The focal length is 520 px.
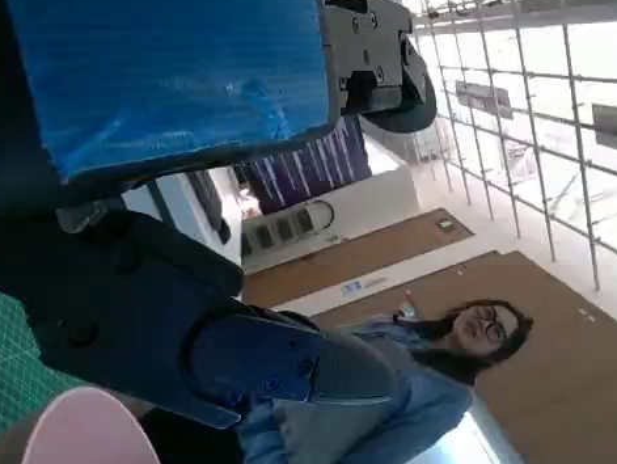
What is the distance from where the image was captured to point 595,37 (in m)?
2.828

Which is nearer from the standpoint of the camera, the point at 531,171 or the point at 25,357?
the point at 25,357

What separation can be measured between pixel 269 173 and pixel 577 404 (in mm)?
1673

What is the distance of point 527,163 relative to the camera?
379.0 cm

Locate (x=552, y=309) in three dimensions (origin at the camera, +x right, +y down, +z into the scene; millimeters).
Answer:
(1339, 428, 2744)

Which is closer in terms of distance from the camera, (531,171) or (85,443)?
(85,443)

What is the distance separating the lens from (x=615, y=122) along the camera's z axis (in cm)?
283.5

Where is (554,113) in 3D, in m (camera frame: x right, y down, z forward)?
(1.674, -0.806, 3.375)

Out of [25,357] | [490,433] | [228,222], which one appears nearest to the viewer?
[25,357]

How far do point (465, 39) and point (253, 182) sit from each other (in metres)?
3.390

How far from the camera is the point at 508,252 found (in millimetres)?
3477

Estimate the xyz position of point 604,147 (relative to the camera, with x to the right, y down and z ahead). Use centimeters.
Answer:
(178.0, -50.8, 296.5)

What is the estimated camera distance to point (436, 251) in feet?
12.561

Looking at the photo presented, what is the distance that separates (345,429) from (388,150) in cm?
408.0

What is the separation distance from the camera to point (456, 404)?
1.303 m

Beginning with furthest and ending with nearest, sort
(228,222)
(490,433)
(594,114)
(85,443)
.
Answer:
(594,114)
(490,433)
(228,222)
(85,443)

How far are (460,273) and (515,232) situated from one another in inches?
26.47

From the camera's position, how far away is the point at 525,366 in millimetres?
2416

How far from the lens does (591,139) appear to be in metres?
3.072

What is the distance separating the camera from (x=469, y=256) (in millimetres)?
3610

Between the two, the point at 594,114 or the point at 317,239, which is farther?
the point at 317,239

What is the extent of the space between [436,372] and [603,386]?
1276mm

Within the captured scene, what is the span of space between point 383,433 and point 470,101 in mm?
3625
